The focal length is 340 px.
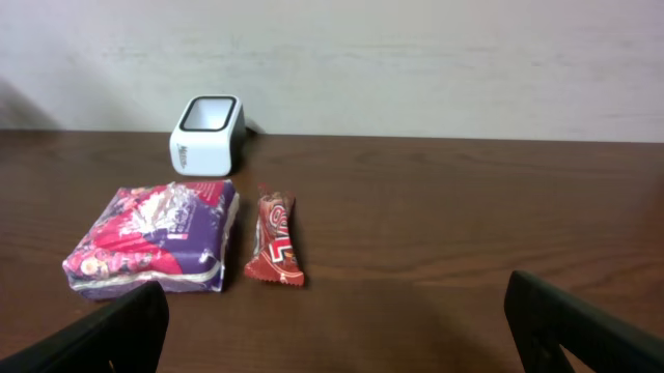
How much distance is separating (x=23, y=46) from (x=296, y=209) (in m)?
0.574

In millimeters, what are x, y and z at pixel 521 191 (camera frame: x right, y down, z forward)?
(255, 8, 444)

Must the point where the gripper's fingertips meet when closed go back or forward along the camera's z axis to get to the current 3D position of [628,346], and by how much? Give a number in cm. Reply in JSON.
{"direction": "back", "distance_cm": 3.6}

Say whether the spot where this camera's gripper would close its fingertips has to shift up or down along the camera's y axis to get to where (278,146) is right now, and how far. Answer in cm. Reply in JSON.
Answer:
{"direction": "up", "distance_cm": 10.0}

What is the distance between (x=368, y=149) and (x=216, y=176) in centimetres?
24.4

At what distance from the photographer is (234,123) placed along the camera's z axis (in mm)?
478

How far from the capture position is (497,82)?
0.529m

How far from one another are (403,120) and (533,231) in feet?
0.915

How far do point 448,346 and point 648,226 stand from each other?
1.011 feet

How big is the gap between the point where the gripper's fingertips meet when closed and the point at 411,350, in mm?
198

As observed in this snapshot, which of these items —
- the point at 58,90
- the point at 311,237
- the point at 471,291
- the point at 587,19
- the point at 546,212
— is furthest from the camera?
the point at 58,90

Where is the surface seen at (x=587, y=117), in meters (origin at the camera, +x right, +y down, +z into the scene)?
(0.424, -0.111, 0.546)

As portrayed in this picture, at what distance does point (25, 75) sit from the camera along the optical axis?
59.9 centimetres

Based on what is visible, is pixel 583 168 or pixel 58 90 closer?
pixel 583 168

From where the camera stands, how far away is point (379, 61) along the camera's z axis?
530 millimetres

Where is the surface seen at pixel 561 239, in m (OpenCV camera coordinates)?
(0.254, 0.060, 0.364)

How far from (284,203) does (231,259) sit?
83 millimetres

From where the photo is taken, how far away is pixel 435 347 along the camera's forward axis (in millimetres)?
260

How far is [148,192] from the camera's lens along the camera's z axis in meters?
0.350

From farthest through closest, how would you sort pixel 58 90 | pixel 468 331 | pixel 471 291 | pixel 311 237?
pixel 58 90
pixel 311 237
pixel 471 291
pixel 468 331

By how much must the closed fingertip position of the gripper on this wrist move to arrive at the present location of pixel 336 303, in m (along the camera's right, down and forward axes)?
(0.007, 0.069, 0.201)

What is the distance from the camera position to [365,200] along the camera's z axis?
43.3 centimetres

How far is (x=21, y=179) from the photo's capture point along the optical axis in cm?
48.7

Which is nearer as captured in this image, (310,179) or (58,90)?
(310,179)

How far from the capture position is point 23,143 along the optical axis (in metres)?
0.597

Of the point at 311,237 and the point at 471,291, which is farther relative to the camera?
the point at 311,237

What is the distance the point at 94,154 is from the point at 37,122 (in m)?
0.211
